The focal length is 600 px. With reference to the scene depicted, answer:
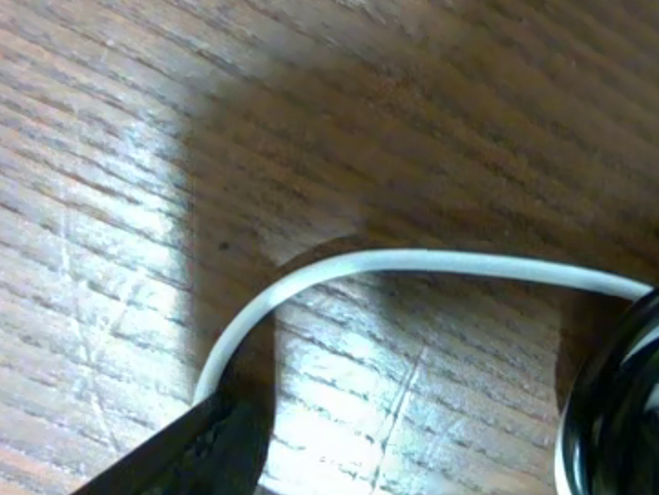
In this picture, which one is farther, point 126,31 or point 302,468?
point 302,468

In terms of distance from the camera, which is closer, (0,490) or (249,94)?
(249,94)

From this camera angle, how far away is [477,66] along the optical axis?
78 millimetres

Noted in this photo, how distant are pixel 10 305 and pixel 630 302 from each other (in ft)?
0.313

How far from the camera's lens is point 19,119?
3.46 inches

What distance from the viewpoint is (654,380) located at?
0.084 m

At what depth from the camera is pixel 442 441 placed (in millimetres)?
101

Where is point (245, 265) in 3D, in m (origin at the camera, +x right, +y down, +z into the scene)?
(-0.012, 0.003, 0.093)

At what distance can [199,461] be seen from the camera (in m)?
0.082

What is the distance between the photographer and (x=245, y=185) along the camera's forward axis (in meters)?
0.088

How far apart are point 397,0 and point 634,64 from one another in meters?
0.034

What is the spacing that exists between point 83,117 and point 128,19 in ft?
0.050

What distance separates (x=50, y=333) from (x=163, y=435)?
0.102 feet

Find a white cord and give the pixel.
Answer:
[446,263]

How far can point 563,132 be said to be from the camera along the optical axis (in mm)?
80

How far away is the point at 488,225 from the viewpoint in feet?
0.282

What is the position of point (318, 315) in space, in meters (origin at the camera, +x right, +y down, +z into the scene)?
(-0.001, 0.010, 0.094)
